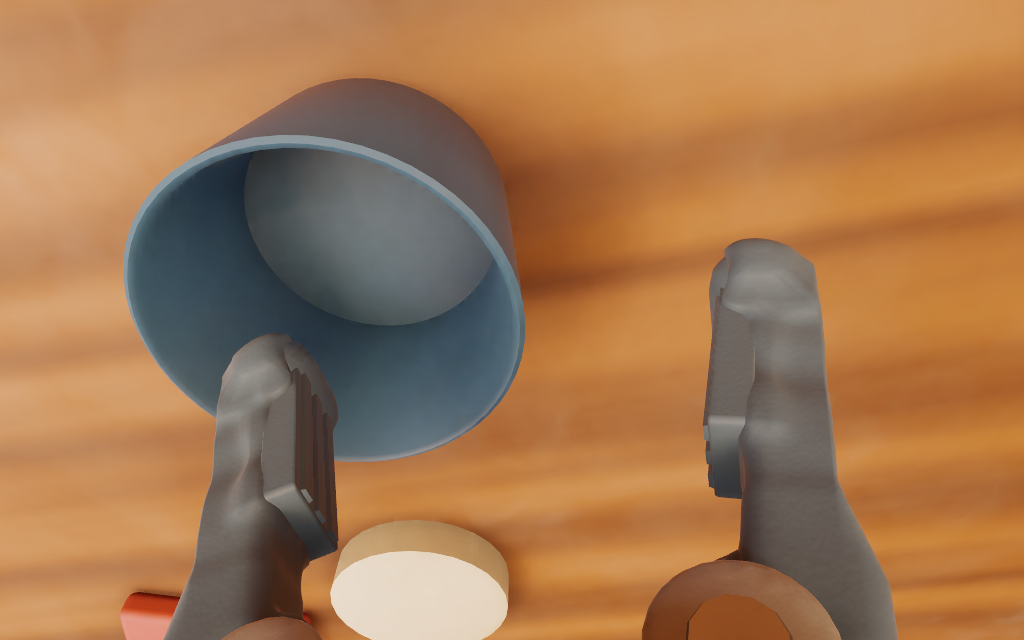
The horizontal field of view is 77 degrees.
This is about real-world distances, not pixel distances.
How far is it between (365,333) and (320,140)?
0.084 metres

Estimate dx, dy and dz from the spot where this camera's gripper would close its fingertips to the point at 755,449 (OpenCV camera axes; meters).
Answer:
(0.030, 0.013, -0.043)

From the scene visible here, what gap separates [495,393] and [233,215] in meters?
0.081

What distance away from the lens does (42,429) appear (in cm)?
22.9

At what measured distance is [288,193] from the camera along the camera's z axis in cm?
16.5

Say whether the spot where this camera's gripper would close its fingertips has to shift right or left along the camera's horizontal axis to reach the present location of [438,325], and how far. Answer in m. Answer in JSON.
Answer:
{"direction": "left", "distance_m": 0.020}

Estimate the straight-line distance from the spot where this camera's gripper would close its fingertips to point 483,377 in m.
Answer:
0.031

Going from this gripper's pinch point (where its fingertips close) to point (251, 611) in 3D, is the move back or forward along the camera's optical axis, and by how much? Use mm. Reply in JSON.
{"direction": "back", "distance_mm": 45}

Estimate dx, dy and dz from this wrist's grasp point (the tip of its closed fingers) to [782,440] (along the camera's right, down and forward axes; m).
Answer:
(0.033, 0.012, -0.044)

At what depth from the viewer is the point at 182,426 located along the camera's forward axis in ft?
0.745

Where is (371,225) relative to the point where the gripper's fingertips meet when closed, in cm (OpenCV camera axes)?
(-3.6, -2.7, 4.7)

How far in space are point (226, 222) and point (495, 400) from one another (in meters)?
0.080

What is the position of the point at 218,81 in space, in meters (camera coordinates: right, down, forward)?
(-0.072, -0.058, 0.158)

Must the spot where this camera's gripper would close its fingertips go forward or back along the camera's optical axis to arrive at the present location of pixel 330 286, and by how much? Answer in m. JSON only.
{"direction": "forward", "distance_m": 0.058}

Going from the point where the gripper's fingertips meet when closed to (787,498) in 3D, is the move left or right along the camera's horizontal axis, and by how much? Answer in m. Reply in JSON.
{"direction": "right", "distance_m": 0.031}

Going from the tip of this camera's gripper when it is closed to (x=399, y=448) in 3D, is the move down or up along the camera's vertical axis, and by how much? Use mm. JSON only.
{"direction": "down", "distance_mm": 28}

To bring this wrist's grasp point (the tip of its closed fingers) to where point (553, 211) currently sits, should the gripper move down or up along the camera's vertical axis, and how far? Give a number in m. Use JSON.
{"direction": "up", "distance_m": 0.032}

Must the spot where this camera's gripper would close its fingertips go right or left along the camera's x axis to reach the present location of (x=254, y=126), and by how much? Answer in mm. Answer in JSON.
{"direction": "left", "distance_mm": 47}

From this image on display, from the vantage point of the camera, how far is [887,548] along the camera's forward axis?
260 mm

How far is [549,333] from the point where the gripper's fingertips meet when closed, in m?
0.079
